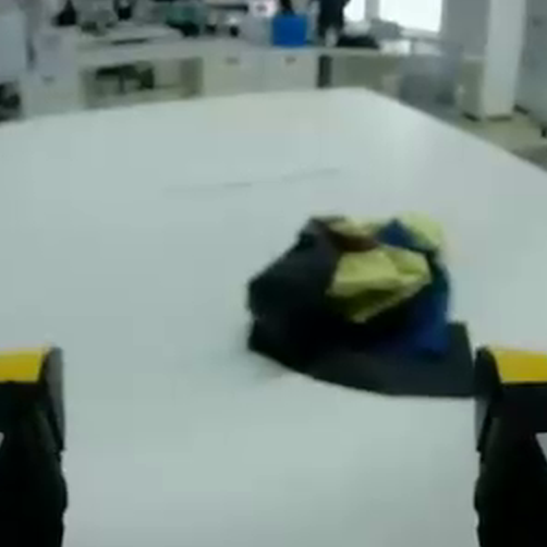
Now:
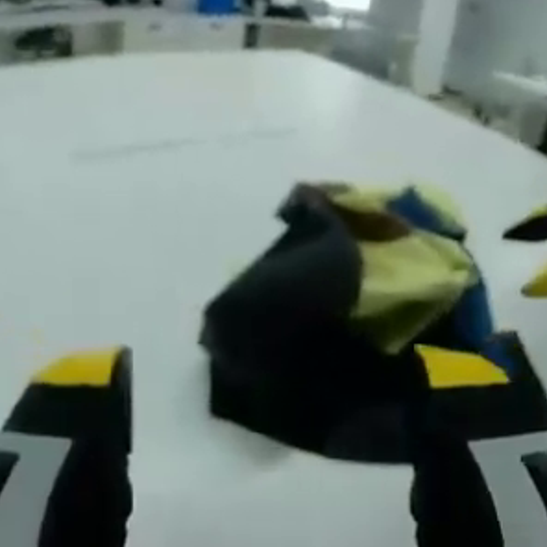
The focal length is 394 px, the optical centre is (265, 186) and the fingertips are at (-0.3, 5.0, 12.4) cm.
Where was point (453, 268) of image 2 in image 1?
[404, 272]
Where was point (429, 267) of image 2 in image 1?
[384, 269]
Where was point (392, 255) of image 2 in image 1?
[360, 260]
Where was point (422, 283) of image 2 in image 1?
[375, 278]
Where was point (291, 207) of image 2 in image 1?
[302, 232]
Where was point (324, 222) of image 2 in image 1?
[314, 241]
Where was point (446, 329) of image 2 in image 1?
[404, 312]
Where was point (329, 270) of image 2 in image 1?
[313, 267]
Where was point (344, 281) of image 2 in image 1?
[321, 274]
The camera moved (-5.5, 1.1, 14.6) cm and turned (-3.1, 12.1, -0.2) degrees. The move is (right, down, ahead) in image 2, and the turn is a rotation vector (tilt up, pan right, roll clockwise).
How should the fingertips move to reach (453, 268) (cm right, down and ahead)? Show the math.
Same point in image 1: (404, 272)
Lens distortion: noticeable, but triangulation still works here
Corrected for the turn = (404, 272) rotated by (3.1, -12.1, 0.2) degrees = (315, 247)
Disparity in x = 315 - 453 = -138 px
Pixels from centre = 315 - 265 = 50 px
Depth = (focal length * move right - pixels from centre * move ahead) / disparity = (394 * (-5.5) - 50 * 14.6) / (-138) = (-2167 - 730) / (-138) = -2897 / (-138) = 21.0 cm
Right of the camera ≈ 11.1 cm
Down from the camera ≈ 4.9 cm
Offset = (right, down, depth) - fingertips = (11.1, 4.9, 21.0) - (-0.3, 5.0, 12.4) = (11.4, -0.1, 8.6) cm
If I closed now, would that point be between the fingertips? no
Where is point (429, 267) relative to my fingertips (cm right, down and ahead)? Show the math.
Same point in image 1: (384, 269)
Lens distortion: noticeable, but triangulation still works here
Corrected for the turn = (384, 269) rotated by (3.1, -12.1, 0.2) degrees = (296, 244)
Disparity in x = 296 - 429 = -133 px
Pixels from centre = 296 - 265 = 31 px
Depth = (focal length * move right - pixels from centre * move ahead) / disparity = (394 * (-5.5) - 31 * 14.6) / (-133) = (-2167 - 452.6) / (-133) = -2619.6 / (-133) = 19.7 cm
Right of the camera ≈ 8.9 cm
Down from the camera ≈ 4.4 cm
Offset = (right, down, depth) - fingertips = (8.9, 4.4, 19.7) - (-0.3, 5.0, 12.4) = (9.2, -0.6, 7.3) cm
If I closed now, would that point be between the fingertips? no
